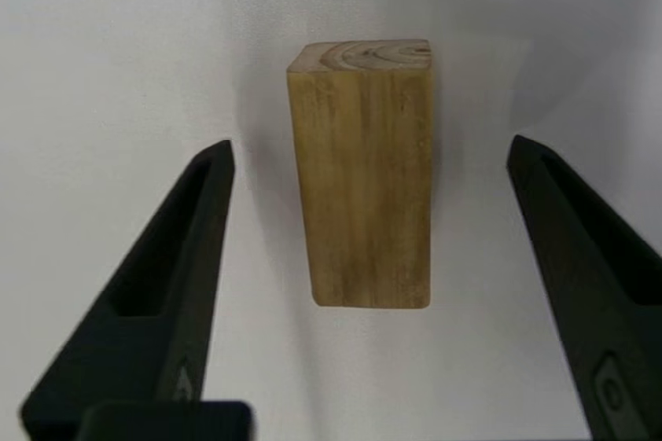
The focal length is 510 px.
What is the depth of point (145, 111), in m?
0.140
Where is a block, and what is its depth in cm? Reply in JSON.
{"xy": [358, 82], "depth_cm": 9.7}
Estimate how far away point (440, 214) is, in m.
0.144
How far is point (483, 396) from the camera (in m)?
0.173
